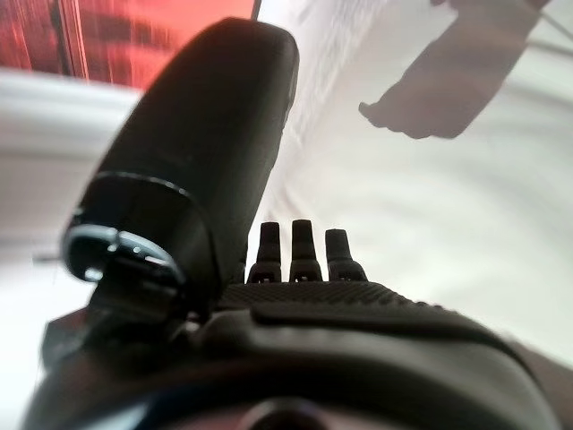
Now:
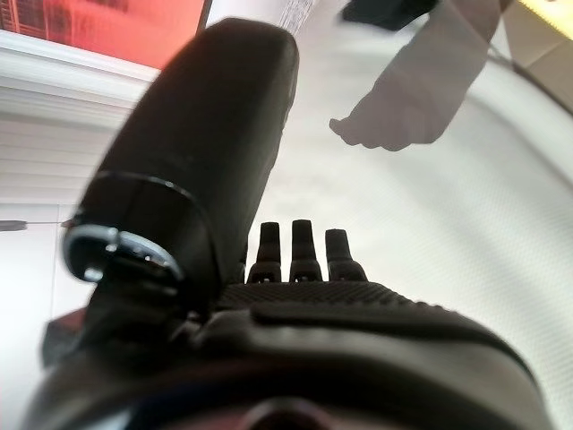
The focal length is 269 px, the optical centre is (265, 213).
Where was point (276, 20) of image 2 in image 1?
[317, 35]
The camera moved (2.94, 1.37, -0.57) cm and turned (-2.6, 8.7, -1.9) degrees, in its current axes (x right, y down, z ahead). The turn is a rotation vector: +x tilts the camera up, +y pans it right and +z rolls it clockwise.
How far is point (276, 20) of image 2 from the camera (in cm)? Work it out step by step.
In image 1: (317, 35)
Lens distortion: small
Without the rotation = (317, 35) rotated by (2.6, -8.7, 1.9) degrees = (283, 22)
Shift in x = 283 − 276 = 7 px, too small to triangulate
Depth by eye ≈ 133.5 cm
